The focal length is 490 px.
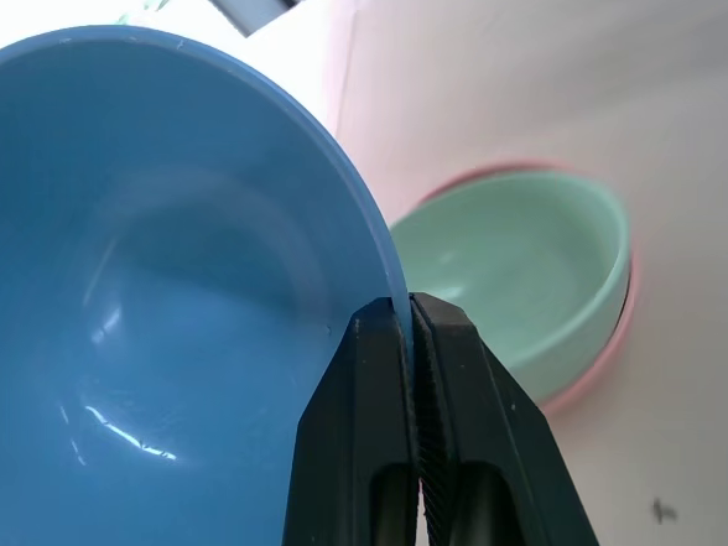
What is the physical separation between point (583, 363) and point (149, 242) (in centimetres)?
18.1

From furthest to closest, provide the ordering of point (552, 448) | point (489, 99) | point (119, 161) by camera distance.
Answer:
1. point (489, 99)
2. point (119, 161)
3. point (552, 448)

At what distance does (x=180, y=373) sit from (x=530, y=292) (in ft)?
0.574

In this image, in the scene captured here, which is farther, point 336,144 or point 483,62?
point 483,62

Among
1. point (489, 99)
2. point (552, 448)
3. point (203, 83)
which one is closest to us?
point (552, 448)

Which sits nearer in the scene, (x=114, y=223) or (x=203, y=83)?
(x=203, y=83)

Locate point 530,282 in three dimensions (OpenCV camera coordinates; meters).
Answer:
(0.085, 0.005, 0.251)

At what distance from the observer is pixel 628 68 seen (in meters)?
0.286

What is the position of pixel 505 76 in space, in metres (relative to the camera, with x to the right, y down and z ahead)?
(0.101, -0.140, 0.345)

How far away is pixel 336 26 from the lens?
21.68 inches

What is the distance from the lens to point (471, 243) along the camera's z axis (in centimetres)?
27.3

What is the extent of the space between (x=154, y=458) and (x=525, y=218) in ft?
0.683

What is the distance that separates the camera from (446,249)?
10.89 inches

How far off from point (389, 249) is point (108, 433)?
4.32 inches

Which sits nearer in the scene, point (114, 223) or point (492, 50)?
point (114, 223)

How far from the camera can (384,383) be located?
6.7cm

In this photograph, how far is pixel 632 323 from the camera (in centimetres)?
21.0

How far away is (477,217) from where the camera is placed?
10.74 inches

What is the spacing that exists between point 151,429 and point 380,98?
358mm

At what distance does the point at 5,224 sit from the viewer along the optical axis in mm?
124

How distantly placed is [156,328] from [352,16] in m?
0.497

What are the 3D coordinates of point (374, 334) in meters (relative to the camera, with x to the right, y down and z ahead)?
(0.002, 0.010, 0.076)

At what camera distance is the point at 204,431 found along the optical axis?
139mm
